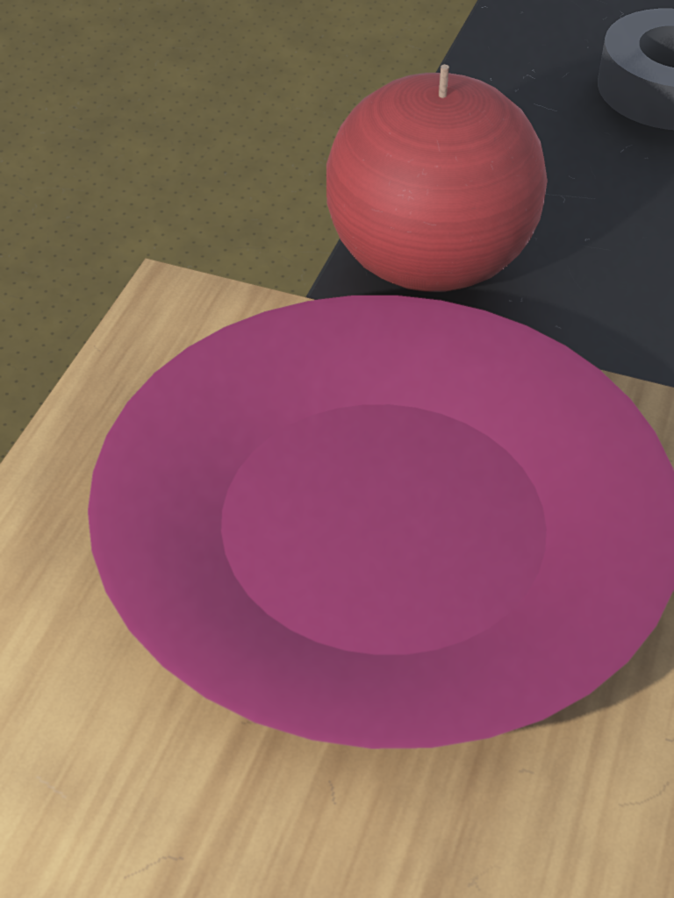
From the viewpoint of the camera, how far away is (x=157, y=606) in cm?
35.9

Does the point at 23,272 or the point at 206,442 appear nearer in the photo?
the point at 206,442

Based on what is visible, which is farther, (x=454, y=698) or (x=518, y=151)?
(x=518, y=151)

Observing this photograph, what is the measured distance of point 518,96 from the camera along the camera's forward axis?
552 mm

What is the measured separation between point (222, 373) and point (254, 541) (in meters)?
0.060

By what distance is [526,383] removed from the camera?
42.1cm

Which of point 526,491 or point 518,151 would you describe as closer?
point 526,491

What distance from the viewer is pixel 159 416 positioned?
0.406 metres

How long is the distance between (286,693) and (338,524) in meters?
0.065

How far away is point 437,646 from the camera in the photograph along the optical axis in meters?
0.364

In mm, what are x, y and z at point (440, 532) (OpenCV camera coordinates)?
(29, 24, 391)

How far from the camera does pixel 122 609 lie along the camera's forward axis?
0.355 metres

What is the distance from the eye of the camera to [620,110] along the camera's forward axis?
0.544m

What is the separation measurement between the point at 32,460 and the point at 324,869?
157mm

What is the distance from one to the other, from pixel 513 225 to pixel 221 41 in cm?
146.9

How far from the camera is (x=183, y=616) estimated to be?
359 millimetres

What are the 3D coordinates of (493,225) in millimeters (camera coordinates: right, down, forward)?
(49, -70, 429)

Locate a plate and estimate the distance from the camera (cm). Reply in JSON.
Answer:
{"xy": [384, 522], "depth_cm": 39.3}
